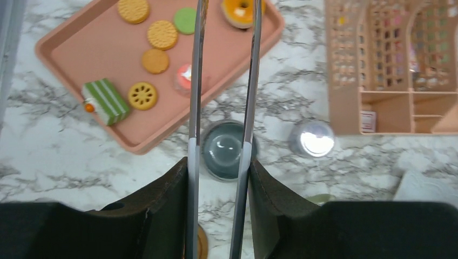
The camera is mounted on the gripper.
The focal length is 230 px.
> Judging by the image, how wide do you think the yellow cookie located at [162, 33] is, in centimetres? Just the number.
4.8
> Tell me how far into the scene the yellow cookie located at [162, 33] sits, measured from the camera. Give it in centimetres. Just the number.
37.5
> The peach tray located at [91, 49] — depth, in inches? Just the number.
14.8
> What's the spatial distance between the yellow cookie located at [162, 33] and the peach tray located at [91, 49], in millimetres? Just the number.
119
